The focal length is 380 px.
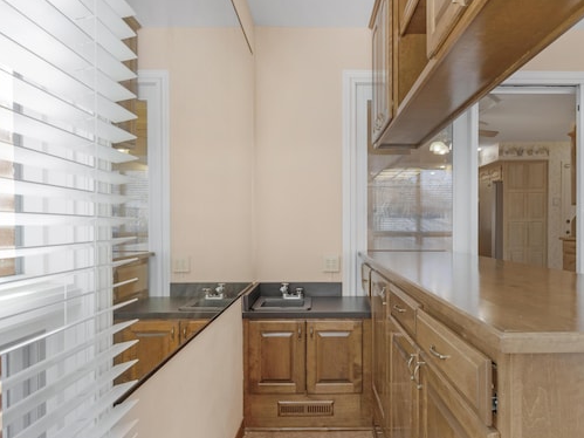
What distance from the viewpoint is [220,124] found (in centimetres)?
180

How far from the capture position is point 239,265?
2.19 m

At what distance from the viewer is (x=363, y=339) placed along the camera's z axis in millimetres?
2344

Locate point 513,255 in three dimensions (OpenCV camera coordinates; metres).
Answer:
(3.79, 0.63, 6.31)

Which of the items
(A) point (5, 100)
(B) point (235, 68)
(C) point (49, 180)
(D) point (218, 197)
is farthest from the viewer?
(B) point (235, 68)

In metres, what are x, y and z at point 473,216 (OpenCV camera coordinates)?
(1.31, -0.02, 2.69)

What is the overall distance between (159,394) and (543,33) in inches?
62.1

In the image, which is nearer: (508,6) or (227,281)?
(508,6)

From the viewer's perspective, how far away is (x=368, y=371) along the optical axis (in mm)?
2318

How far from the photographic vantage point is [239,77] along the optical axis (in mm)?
2259

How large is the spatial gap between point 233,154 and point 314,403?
1569 millimetres

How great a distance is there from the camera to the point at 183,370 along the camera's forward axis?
1.33 metres

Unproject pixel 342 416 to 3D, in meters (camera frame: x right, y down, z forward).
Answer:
(0.31, 1.22, 2.32)

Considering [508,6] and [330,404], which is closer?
[508,6]

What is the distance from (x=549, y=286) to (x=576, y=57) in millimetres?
2328

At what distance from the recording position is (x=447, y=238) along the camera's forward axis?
2.74 m

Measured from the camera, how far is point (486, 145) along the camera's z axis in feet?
20.7

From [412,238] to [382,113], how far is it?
103cm

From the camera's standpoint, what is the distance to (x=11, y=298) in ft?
1.95

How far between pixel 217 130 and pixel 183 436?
1210mm

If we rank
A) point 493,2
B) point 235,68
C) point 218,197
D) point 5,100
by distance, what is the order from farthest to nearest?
point 235,68 → point 218,197 → point 493,2 → point 5,100

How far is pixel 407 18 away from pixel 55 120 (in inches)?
60.6

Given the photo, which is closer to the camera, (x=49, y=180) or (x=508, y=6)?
(x=49, y=180)
